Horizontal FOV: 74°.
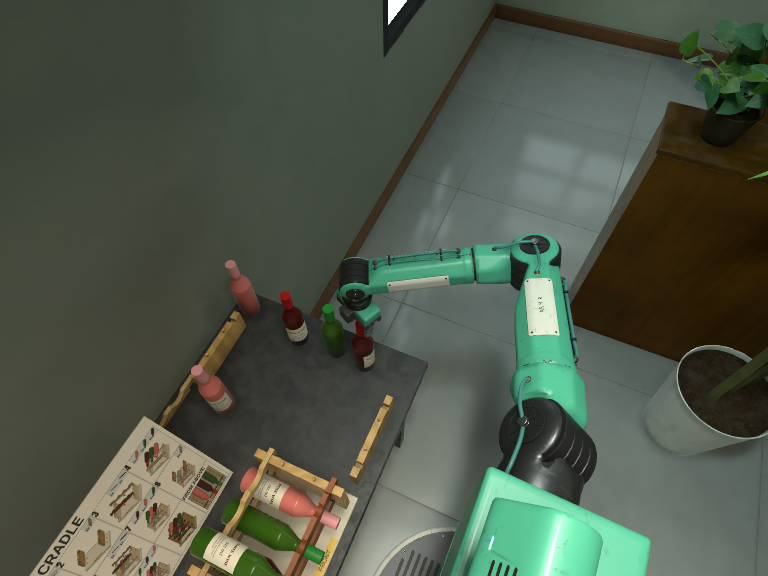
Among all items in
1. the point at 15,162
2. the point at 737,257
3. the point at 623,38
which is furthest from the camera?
the point at 623,38

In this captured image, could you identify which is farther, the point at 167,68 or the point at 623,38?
the point at 623,38

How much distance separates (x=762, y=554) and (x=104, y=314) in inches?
91.35

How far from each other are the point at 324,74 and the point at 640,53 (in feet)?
9.233

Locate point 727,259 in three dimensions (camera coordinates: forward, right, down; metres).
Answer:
(1.713, 1.156, -0.096)

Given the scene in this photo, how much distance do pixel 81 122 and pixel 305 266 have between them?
1207 millimetres

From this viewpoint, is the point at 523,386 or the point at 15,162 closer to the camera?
the point at 523,386

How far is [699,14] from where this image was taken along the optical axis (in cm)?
320.0

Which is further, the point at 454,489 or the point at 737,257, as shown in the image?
the point at 454,489

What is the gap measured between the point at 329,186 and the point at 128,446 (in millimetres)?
1233

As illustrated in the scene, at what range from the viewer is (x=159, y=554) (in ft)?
3.794

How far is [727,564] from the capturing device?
184.7 centimetres

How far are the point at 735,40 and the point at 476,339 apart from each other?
142.7 cm

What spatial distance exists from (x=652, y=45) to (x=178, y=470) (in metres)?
3.821

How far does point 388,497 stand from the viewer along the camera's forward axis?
6.515 ft

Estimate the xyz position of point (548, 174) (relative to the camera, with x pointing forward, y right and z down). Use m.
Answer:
(2.893, 0.934, -0.645)

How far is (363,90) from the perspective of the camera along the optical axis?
2.007m

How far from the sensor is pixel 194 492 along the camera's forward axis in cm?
122.0

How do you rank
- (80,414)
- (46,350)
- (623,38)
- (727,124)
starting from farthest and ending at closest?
(623,38) → (727,124) → (80,414) → (46,350)

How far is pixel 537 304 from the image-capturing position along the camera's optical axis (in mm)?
885

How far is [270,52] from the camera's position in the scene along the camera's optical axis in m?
1.352

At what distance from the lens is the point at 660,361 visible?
2.273 m

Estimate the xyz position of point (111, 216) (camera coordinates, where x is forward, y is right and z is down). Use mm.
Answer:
(1040, -556, -146)
